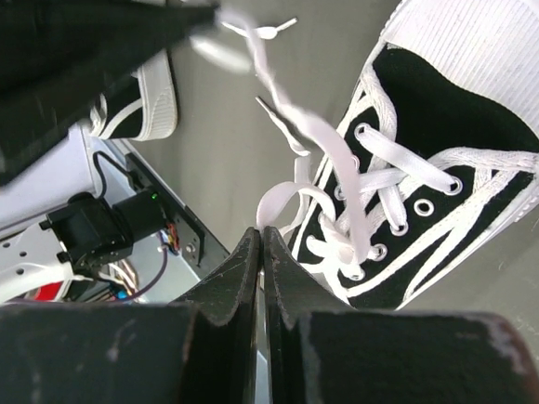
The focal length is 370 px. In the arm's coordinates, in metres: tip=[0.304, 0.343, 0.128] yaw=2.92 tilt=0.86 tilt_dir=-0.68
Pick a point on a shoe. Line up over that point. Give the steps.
Shoe: at (454, 125)
Going straight down, the gripper lands at: (327, 196)
Offset right in the picture ~ 0.039 m
Offset up in the picture ~ 0.041 m
Picture right, in the arm's axes = (cos(yaw), sin(yaw)) = (cos(2.92), sin(2.92)) = (-0.976, 0.220)
Picture up, in the arm's axes = (-sin(yaw), cos(yaw)) = (-0.220, -0.976)
Move = offset right * picture right + offset up * picture up = 0.039 * (-0.976, 0.220) + 0.041 * (-0.220, -0.976) = (-0.047, -0.031) m
New position = tip + move = (0.304, 0.343) + (-0.047, -0.031) = (0.257, 0.312) m
Distance to move = sqrt((-0.047)**2 + (-0.031)**2) = 0.056 m
Lined up before moving (within 0.02 m)? 0.056 >= 0.02, so no
